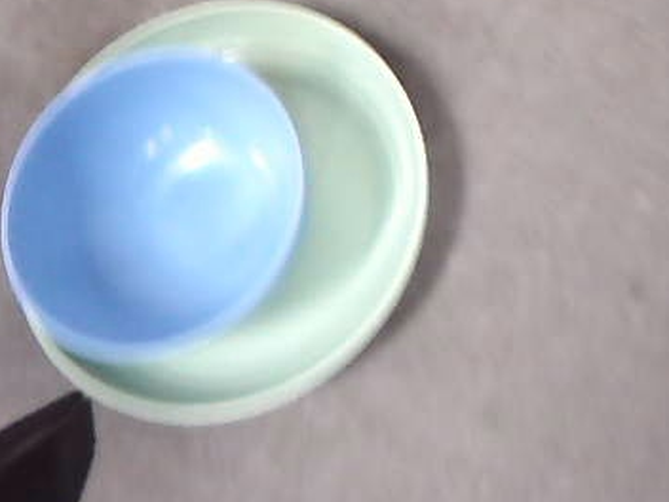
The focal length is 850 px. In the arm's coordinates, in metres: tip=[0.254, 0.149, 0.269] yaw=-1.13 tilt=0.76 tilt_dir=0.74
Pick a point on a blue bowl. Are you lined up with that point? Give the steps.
Blue bowl: at (152, 196)
Where the gripper would land, going straight down: (568, 490)
Error right in the image ≈ -0.185 m
Error up in the image ≈ 0.131 m
Image right, in the arm's axes = (cos(yaw), sin(yaw)) = (cos(-1.13), sin(-1.13)) = (0.427, -0.904)
Image up, in the arm's axes = (-sin(yaw), cos(yaw)) = (0.904, 0.427)
Move = error right * image right + error up * image up = -0.185 * (0.427, -0.904) + 0.131 * (0.904, 0.427) = (0.039, 0.223) m
Target = tip + move = (0.254, 0.149) + (0.039, 0.223) = (0.293, 0.372) m
Length of the move = sqrt(0.039^2 + 0.223^2) = 0.226 m
Lined up (within 0.02 m)? 0.226 >= 0.02, so no
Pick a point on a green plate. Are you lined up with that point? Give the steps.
Green plate: at (343, 282)
Where the gripper would land, going straight down: (568, 490)
Error right in the image ≈ -0.094 m
Error up in the image ≈ 0.087 m
Image right, in the arm's axes = (cos(yaw), sin(yaw)) = (cos(-1.13), sin(-1.13)) = (0.427, -0.904)
Image up, in the arm's axes = (-sin(yaw), cos(yaw)) = (0.904, 0.427)
Move = error right * image right + error up * image up = -0.094 * (0.427, -0.904) + 0.087 * (0.904, 0.427) = (0.039, 0.122) m
Target = tip + move = (0.254, 0.149) + (0.039, 0.122) = (0.293, 0.271) m
Length of the move = sqrt(0.039^2 + 0.122^2) = 0.128 m
Lined up (within 0.02 m)? 0.128 >= 0.02, so no
